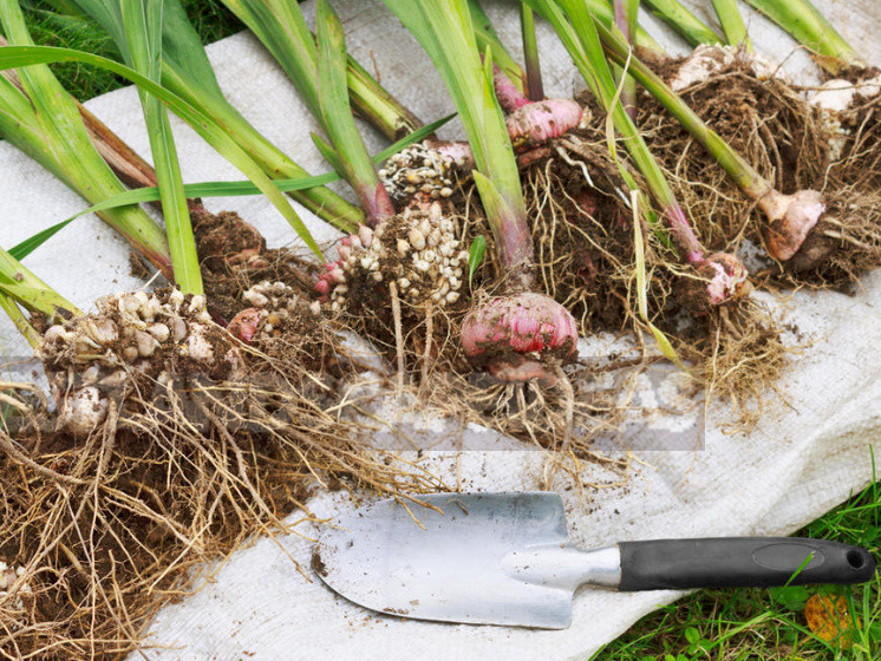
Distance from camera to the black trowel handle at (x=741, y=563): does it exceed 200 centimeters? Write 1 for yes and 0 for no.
0

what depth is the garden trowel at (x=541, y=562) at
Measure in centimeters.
Close to 62.8 centimeters.

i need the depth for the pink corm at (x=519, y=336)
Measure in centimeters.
65.0 centimeters or so.

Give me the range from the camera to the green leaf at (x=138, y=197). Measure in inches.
Approximately 26.7 inches.

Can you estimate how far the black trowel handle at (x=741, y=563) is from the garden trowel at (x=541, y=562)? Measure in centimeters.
I get 10.3 centimeters.

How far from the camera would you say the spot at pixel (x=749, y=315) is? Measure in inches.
Close to 27.4 inches.

